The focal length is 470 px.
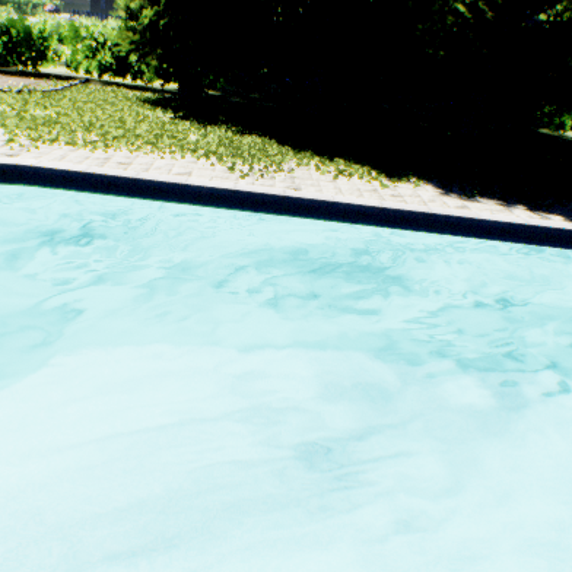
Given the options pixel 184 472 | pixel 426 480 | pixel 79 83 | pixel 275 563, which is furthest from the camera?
pixel 79 83

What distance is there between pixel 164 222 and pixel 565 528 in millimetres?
6974

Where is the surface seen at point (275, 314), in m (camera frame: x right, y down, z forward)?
(-0.25, 0.51, 8.99)

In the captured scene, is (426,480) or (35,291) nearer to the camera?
(426,480)

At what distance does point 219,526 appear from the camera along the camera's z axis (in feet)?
18.3

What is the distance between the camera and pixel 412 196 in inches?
348

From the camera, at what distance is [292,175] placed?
8.93m

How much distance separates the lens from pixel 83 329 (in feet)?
27.6

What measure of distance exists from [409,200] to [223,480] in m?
5.60

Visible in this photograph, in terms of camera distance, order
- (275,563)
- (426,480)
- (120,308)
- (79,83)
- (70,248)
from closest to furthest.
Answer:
1. (275,563)
2. (426,480)
3. (70,248)
4. (120,308)
5. (79,83)

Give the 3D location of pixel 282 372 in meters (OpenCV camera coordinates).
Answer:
(-0.10, 1.43, 8.02)

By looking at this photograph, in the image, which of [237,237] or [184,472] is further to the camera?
[237,237]

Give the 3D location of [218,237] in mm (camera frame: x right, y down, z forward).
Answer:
(-1222, -882, 8111)

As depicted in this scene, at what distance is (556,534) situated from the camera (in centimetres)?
611

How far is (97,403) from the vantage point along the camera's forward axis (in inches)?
272

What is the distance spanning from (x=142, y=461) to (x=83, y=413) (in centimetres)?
127

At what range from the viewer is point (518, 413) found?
7.85 meters

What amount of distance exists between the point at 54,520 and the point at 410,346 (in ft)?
21.0

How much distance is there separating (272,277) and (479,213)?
3.76m

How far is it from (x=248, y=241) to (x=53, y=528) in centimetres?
498

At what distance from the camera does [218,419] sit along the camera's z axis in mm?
6957

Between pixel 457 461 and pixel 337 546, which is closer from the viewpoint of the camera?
pixel 337 546

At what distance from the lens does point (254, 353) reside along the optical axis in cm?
836
